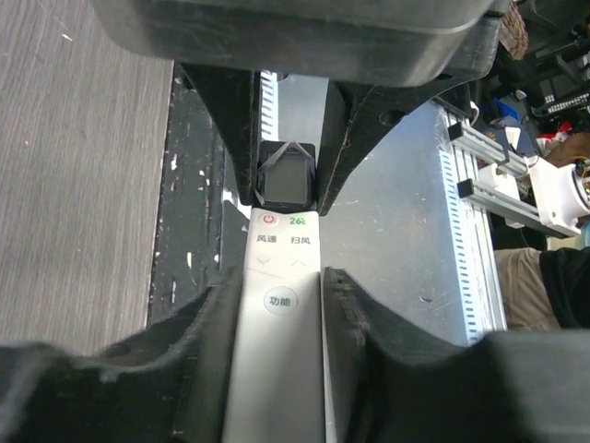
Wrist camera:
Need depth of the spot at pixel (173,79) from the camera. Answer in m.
0.407 metres, roughly.

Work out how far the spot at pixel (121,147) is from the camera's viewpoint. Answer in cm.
35.3 centimetres, roughly.

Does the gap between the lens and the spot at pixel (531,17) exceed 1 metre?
yes

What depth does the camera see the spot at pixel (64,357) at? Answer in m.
It's about 0.036 metres away.

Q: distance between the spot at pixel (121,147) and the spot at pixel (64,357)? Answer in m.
~0.353 metres

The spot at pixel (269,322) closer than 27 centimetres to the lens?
yes

